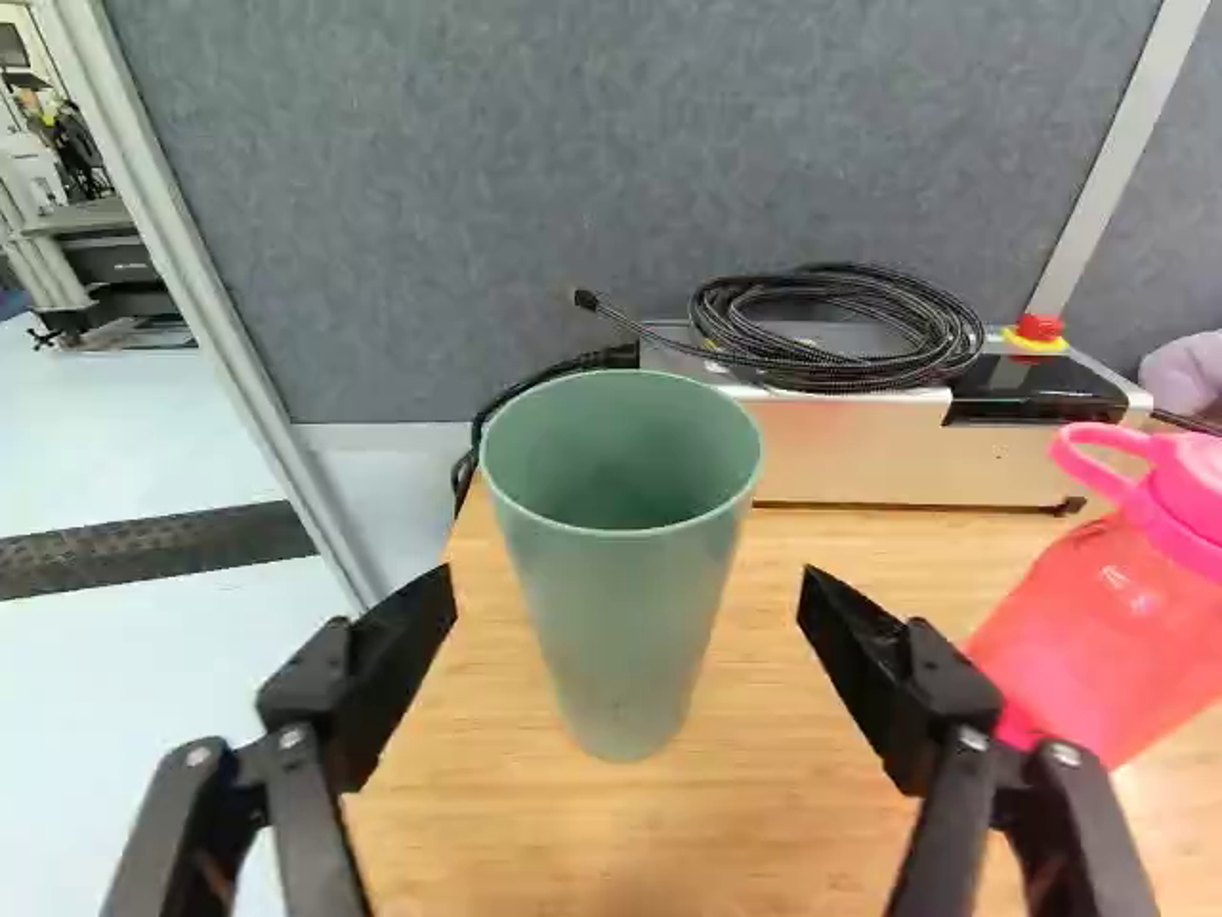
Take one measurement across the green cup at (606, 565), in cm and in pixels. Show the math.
Physical size ≈ 7.1 cm
Opposite edges: (524, 593), (741, 521)
Apparent size = sqrt((741 - 524)^2 + (593 - 521)^2) = 229 px
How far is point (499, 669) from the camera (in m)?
0.25
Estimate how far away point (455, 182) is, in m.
0.39
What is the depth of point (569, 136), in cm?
37.3
